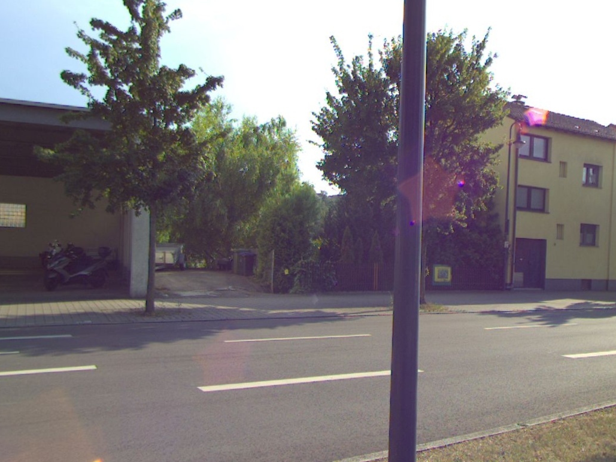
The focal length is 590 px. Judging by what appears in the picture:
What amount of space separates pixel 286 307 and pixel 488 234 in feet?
42.1

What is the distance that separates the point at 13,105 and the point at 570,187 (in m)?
22.4

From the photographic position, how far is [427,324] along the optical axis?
12.9m

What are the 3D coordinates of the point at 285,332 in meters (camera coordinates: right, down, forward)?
(-0.41, 1.85, 11.12)

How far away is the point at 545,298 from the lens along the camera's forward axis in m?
20.4

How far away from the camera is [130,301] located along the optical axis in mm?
15874

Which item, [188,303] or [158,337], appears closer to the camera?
[158,337]

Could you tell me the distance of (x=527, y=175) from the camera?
25.4m

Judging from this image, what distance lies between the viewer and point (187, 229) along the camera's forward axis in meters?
28.8

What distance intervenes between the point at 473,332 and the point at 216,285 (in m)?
10.2

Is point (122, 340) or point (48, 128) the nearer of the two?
point (122, 340)

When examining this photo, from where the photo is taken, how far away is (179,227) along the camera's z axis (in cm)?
3024

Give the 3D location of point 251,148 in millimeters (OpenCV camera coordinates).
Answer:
(-2525, -3659, 27750)

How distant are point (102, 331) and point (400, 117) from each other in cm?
949

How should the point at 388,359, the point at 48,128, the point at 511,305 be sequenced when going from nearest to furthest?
the point at 388,359 → the point at 511,305 → the point at 48,128

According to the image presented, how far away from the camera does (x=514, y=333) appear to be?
11.3 m

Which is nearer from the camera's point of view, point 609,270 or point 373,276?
point 373,276

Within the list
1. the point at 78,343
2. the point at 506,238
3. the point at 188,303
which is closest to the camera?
the point at 78,343

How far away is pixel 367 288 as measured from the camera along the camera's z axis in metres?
21.5

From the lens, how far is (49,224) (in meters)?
34.6

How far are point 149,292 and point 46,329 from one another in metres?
6.69

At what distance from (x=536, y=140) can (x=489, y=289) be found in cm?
755

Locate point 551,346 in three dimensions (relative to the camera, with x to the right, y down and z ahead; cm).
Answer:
(413, 189, 960)
